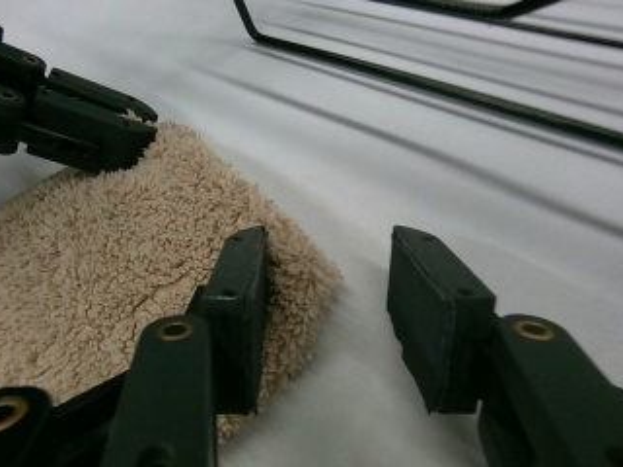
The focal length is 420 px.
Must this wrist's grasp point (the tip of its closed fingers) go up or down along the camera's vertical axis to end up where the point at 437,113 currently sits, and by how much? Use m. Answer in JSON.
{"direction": "up", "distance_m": 0.050}

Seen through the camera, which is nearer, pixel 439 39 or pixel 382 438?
pixel 382 438

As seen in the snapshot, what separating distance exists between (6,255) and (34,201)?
1.00 inches

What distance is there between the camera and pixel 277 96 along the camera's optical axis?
0.576 ft

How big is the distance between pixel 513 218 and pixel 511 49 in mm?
73

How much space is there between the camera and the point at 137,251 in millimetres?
120

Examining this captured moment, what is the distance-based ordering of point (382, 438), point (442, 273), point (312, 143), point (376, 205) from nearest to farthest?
point (442, 273), point (382, 438), point (376, 205), point (312, 143)

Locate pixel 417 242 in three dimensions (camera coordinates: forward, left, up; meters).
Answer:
(0.089, -0.022, -0.002)

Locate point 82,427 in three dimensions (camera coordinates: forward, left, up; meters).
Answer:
(0.060, 0.034, -0.029)

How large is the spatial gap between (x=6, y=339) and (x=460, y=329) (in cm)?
11.9

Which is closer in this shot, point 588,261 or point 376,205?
point 588,261

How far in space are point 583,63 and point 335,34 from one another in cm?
9.6

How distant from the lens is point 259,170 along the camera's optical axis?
156 millimetres

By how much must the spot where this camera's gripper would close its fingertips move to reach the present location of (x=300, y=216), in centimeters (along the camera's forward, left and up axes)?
(2.9, 0.8, 1.4)

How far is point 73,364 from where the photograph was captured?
10.1 cm

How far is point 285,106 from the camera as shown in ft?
0.561

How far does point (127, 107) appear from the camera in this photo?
0.521ft

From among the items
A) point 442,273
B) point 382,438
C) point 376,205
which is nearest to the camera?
point 442,273

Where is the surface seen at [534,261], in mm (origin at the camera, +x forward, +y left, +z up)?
(115, -60, -8)

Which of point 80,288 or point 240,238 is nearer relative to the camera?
point 240,238

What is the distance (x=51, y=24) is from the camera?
0.267m

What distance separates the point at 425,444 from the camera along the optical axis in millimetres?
99

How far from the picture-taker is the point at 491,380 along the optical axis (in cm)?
7.0

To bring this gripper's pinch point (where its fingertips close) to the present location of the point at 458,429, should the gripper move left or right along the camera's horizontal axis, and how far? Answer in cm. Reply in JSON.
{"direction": "right", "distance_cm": 3.0}

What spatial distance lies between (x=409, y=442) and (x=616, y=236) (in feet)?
0.249

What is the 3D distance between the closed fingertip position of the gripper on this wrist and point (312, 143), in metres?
0.061

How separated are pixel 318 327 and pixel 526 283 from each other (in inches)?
2.21
